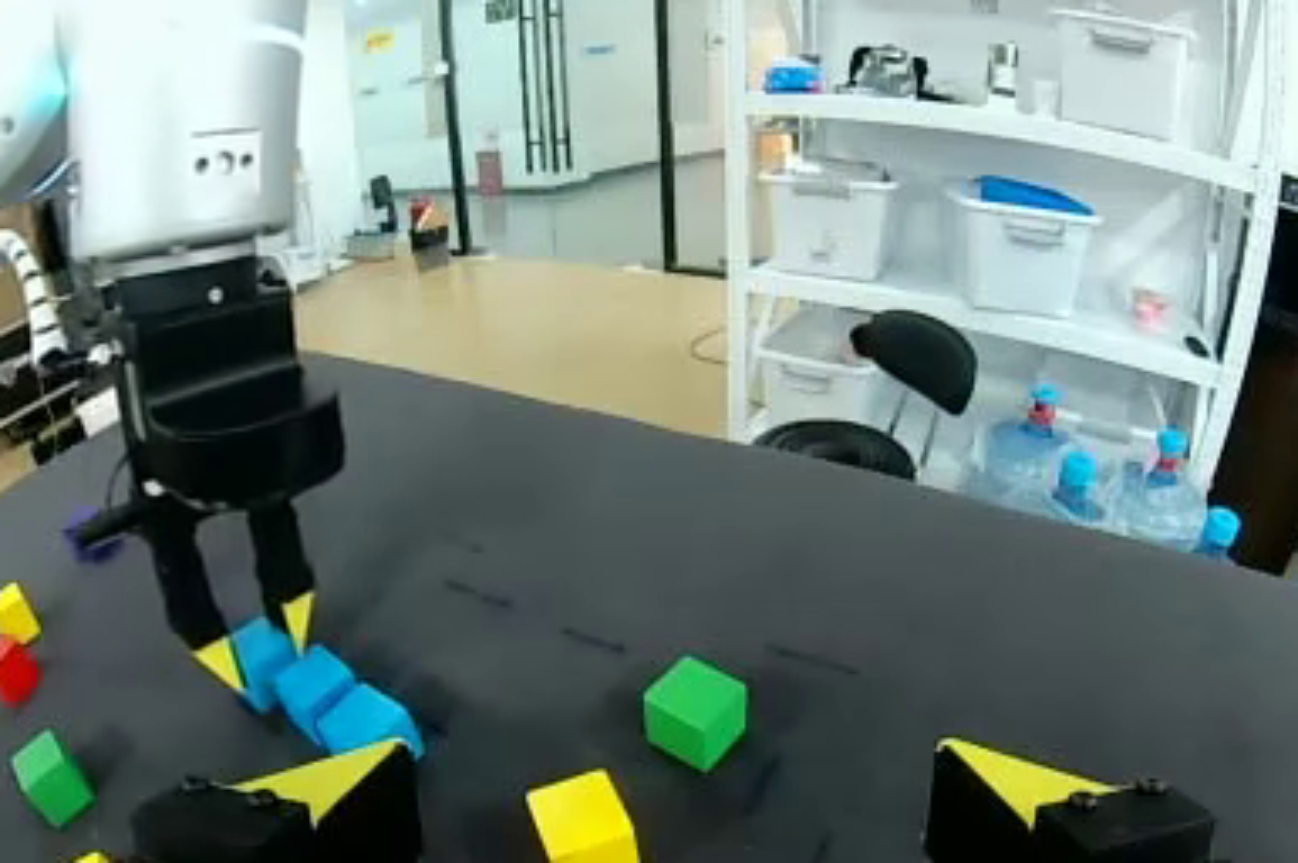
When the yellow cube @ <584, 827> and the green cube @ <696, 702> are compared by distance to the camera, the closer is the yellow cube.
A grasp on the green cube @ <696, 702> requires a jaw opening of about 39 millimeters.
